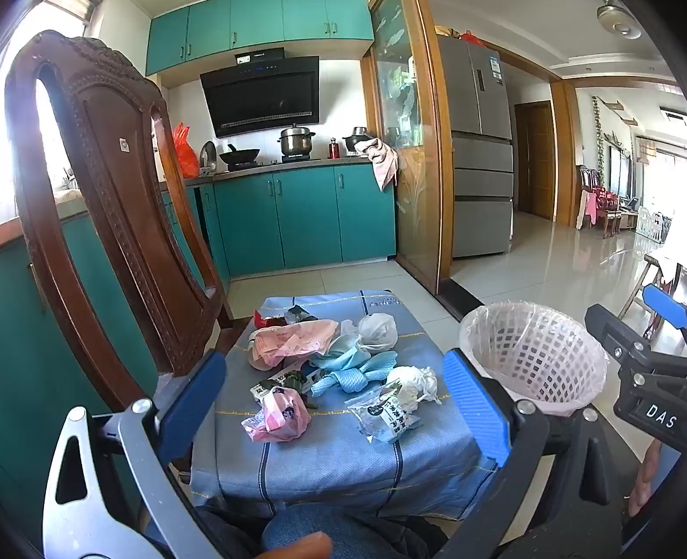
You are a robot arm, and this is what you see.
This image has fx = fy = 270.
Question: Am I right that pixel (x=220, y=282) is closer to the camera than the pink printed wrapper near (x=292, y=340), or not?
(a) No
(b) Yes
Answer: a

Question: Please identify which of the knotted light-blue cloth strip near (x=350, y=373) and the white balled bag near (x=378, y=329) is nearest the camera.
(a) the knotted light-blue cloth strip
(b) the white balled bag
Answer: a

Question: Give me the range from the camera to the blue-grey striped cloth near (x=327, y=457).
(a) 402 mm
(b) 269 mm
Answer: b

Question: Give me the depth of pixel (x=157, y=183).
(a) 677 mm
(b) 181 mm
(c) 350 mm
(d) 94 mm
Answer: c

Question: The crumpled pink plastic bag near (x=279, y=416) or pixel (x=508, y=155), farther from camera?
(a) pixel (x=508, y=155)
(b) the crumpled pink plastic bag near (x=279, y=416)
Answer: a

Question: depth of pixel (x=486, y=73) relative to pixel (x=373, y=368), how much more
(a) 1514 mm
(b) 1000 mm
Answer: b

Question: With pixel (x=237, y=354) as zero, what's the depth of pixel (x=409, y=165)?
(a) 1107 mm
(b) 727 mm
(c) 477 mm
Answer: a

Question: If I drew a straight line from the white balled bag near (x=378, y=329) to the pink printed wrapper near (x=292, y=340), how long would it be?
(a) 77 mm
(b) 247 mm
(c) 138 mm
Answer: c

